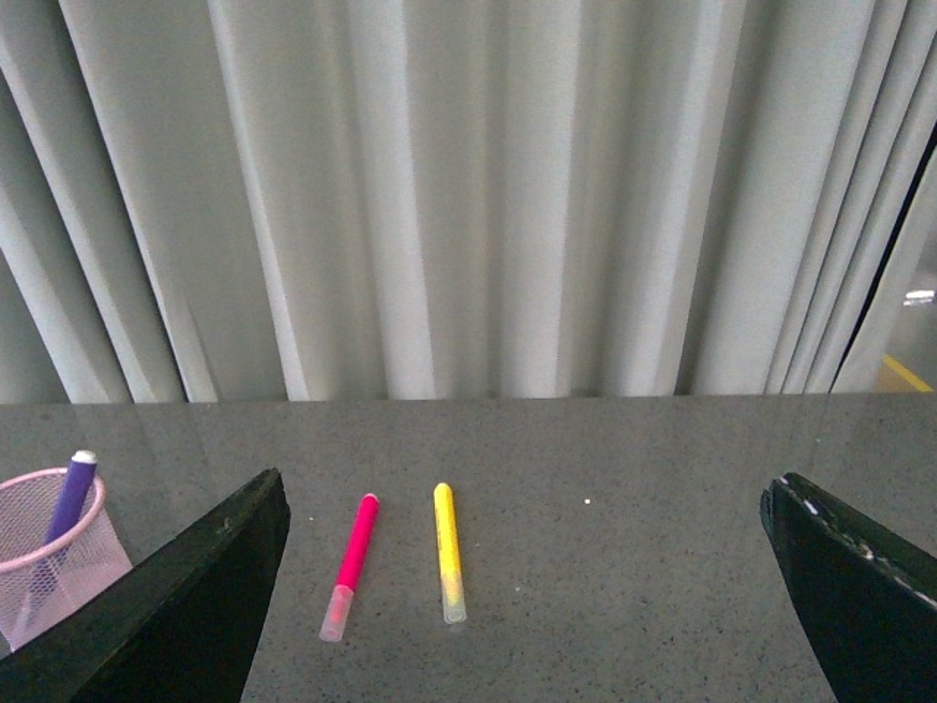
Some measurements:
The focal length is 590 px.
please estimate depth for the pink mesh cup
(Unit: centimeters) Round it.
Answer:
35 cm
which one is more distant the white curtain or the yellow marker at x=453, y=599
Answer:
The white curtain
